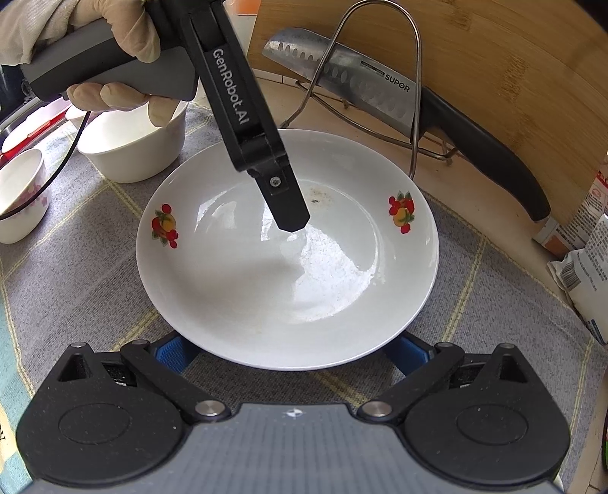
How far back from the lens is the surface at [94, 299]? 154 millimeters
How far into the scene is the surface at [454, 167], counting from the camera? 247 millimeters
Find the depth of the surface at [290, 292]. 160 millimeters
